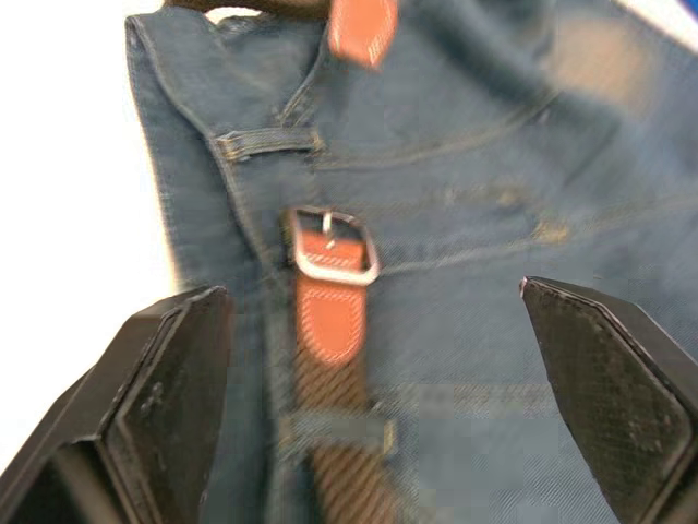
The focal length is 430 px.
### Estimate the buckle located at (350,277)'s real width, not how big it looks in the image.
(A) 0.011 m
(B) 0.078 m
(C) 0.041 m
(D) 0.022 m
C

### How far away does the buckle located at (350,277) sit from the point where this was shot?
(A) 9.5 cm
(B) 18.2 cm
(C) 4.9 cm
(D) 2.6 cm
B

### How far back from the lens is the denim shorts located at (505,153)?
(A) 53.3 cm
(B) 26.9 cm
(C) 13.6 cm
B

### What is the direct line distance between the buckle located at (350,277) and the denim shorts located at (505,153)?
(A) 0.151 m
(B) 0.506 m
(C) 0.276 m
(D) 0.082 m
A

